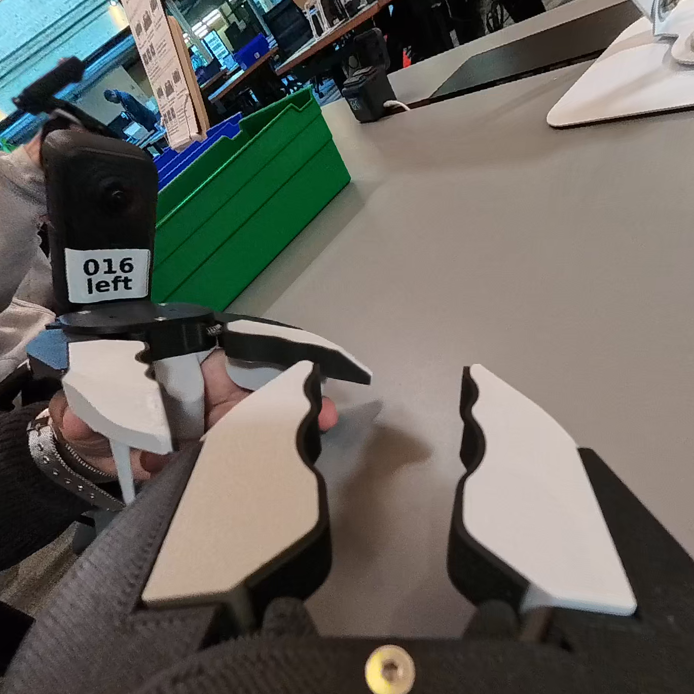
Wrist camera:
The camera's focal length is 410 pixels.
distance camera the surface at (234, 110)
I need it in cm. -> 441.4
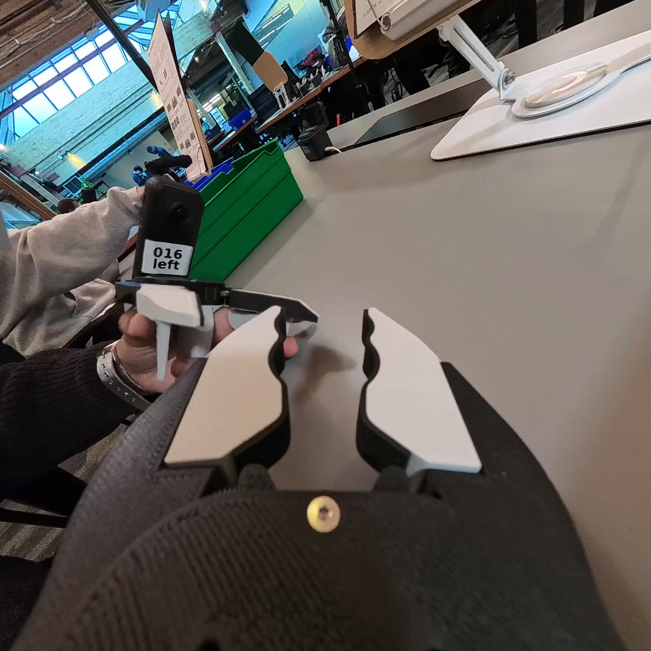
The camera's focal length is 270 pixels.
distance camera the surface at (225, 393)
I need it in cm. -> 8.0
